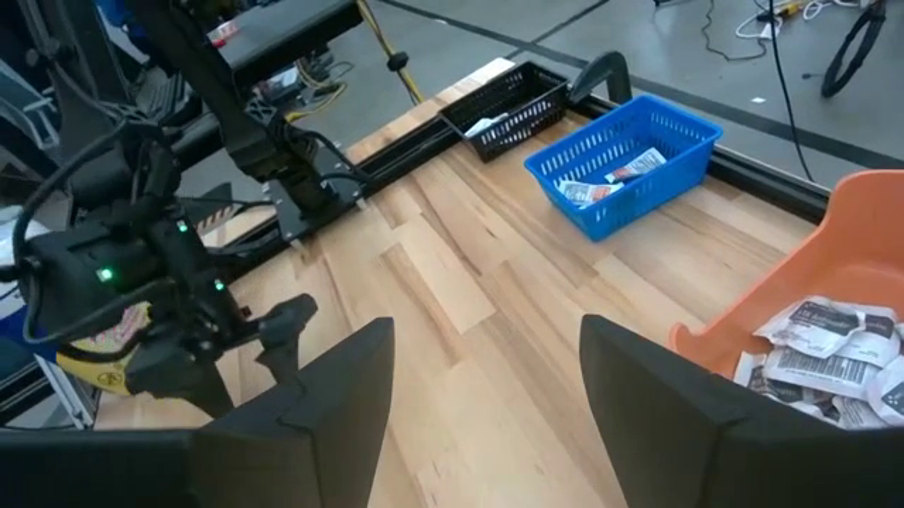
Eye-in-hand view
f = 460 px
Relative to where the hand is now, is the orange bin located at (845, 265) left or right?
right
Estimate the camera's range to the white packet located at (836, 374). Round it. Write numbers in words.
twenty-seven centimetres
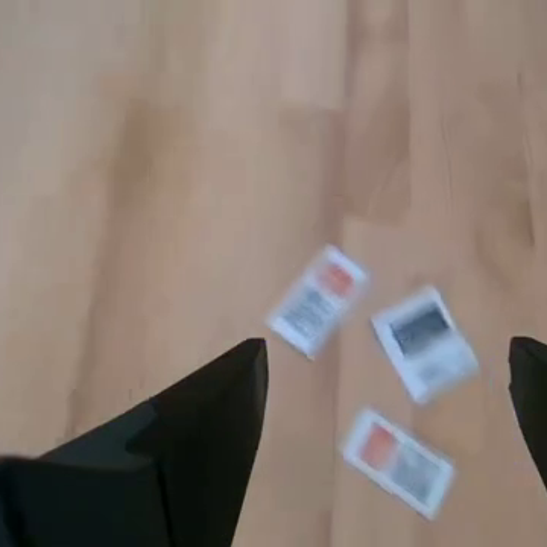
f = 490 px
Relative to where the hand is now, is the orange-printed packet located at (409, 470) left or right?
right
Estimate the camera's range to the orange-printed packet located at (409, 470). Round it. Write numbers in words.
twenty-eight centimetres
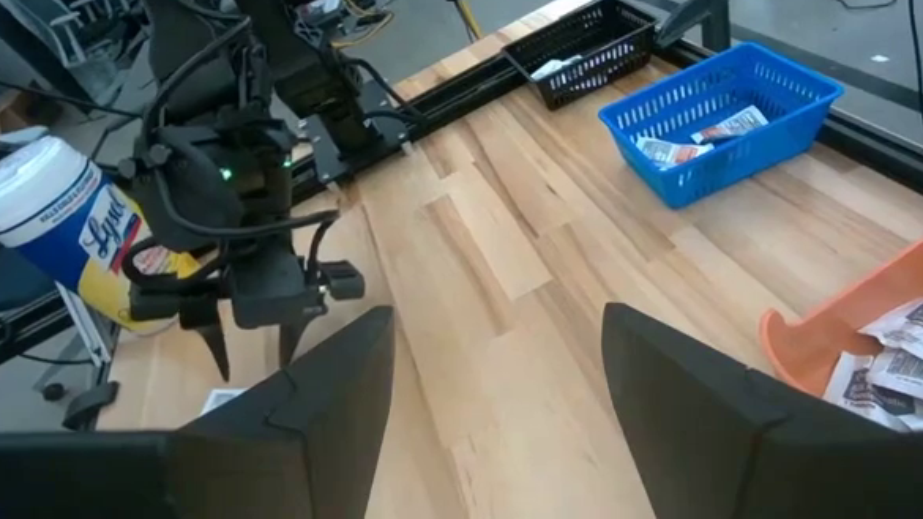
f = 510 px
Relative to where the hand is now, is the orange bin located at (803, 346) left or right?
right
Estimate the camera's range to the white packet located at (920, 328). Round it. Write numbers in words.
twenty-nine centimetres
